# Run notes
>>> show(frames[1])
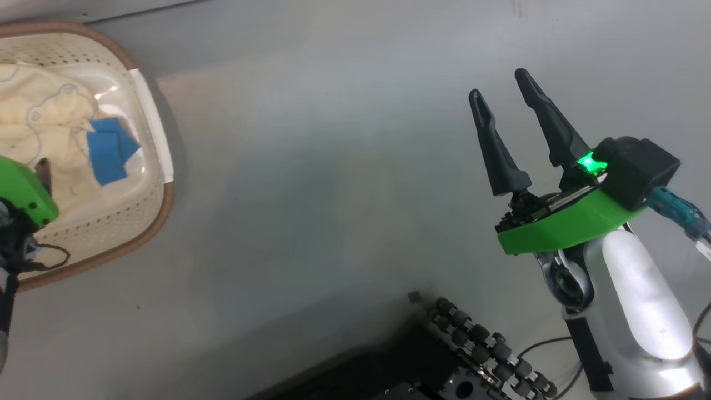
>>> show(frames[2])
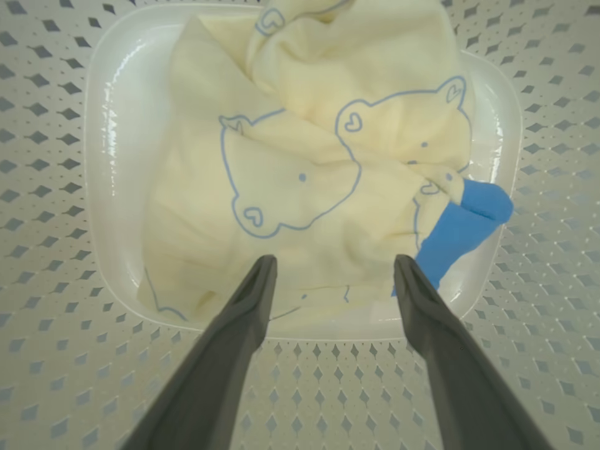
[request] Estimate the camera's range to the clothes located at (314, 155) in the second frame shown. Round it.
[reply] 13 cm
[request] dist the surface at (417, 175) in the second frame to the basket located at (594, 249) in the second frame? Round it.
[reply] 8 cm
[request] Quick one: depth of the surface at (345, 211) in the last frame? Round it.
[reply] 13 cm
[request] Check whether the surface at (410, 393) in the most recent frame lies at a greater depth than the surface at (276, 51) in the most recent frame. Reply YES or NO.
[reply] YES
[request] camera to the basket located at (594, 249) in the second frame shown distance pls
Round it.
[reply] 11 cm
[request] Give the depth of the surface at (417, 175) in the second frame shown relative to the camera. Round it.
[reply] 12 cm
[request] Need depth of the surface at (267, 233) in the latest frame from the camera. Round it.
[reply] 13 cm
